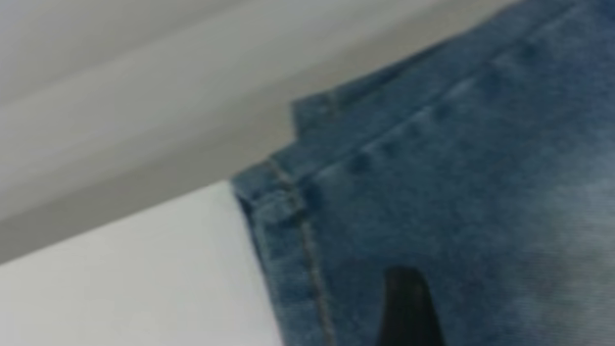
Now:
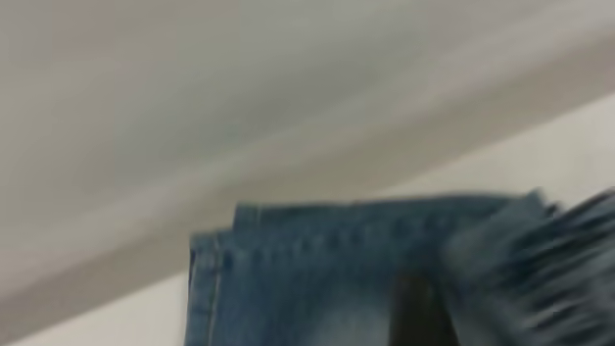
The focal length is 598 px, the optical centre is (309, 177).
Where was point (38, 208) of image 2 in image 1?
[48, 33]
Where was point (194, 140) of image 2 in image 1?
out of view
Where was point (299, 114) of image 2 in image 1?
out of view
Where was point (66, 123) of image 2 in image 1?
out of view
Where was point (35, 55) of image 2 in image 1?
out of view
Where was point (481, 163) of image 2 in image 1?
out of view
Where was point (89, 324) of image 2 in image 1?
[133, 239]
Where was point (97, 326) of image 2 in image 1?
[145, 243]
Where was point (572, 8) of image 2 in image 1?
out of view
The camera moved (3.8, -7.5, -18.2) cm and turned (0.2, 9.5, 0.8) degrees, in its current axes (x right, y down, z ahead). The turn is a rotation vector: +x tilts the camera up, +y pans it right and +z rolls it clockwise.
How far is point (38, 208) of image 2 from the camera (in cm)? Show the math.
Match in image 1: (48, 33)
Lens distortion: small
Corrected for the turn = (48, 33) rotated by (-0.2, -9.5, -0.8) degrees = (-82, 27)
Shift in y = 27 - 208 = -181 px
Pixels from centre = 27 - 177 = -150 px
Depth = (focal length × move down - pixels from centre × move ahead) / shift = (598 × (-7.5) - (-150) × (-18.2)) / (-181) = (-4485 - 2730) / (-181) = -7215 / (-181) = 39.9 cm
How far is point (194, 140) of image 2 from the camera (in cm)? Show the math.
Match in image 1: out of view, so can't triangulate
Depth by eye ≈ 40.1 cm
